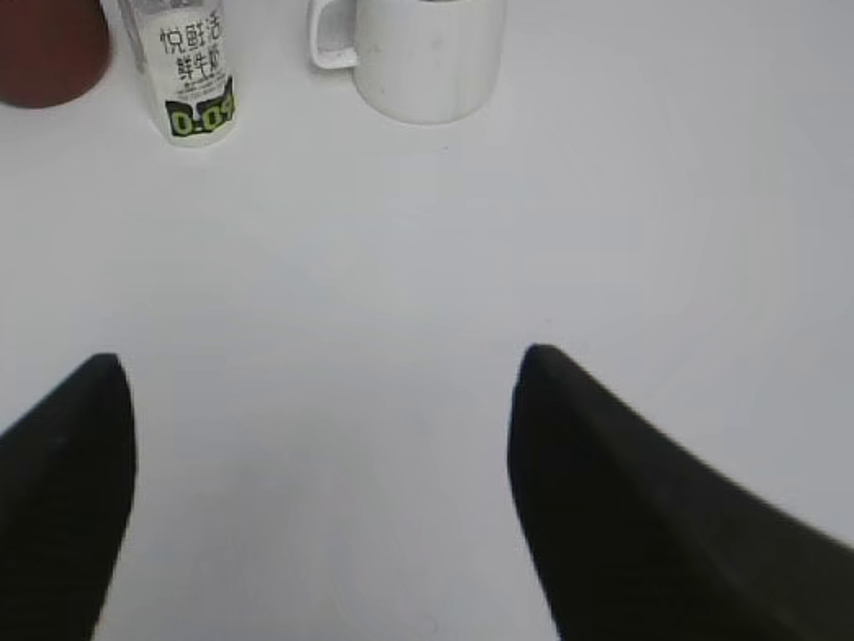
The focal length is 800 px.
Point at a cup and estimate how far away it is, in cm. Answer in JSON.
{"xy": [422, 15], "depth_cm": 42.8}
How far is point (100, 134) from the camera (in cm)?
47.4
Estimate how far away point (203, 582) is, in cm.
32.4
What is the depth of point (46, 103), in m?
0.485
